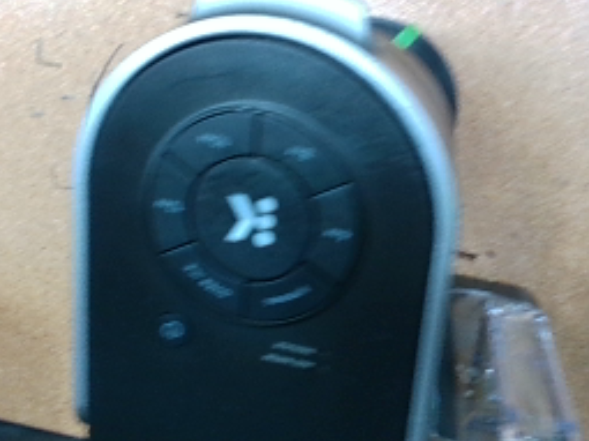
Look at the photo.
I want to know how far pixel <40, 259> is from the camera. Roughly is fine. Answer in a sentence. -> Relative to the camera, pixel <40, 259> sits at a depth of 599 mm.
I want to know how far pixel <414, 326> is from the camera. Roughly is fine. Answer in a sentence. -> Relative to the camera, pixel <414, 326> sits at a depth of 210 mm.
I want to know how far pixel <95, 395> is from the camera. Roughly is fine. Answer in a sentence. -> Relative to the camera, pixel <95, 395> sits at a depth of 243 mm.
